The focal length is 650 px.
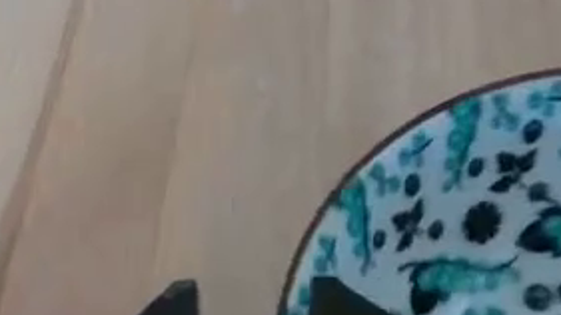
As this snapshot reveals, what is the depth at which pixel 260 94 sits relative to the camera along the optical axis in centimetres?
21.5

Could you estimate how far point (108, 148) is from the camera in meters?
0.21

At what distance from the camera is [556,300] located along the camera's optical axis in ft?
0.52

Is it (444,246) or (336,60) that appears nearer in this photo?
(444,246)

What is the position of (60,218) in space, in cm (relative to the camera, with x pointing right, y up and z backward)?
(-7.0, -1.9, -19.6)

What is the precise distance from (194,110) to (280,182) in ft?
0.13

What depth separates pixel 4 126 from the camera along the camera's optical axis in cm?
21.9

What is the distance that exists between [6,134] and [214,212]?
8.4 centimetres

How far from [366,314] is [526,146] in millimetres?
73

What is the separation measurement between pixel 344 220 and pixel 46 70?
0.15 metres

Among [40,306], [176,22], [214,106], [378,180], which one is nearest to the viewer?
[378,180]

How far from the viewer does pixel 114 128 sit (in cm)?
21.3

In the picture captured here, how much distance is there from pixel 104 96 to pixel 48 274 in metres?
0.07

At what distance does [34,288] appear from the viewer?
184mm

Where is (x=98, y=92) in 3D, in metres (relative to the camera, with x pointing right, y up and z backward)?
(-0.064, 0.023, -0.223)

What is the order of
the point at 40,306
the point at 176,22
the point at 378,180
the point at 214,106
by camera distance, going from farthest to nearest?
the point at 176,22, the point at 214,106, the point at 40,306, the point at 378,180

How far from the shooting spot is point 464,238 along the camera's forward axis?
15.4 centimetres

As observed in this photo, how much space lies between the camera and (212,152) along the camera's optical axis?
204mm

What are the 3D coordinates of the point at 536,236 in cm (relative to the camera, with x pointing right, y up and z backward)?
(5.7, -1.8, -15.7)

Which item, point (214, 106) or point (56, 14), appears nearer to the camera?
point (214, 106)

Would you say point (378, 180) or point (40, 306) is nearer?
point (378, 180)

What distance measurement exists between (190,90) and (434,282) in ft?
0.34

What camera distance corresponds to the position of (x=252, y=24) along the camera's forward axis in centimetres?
23.1
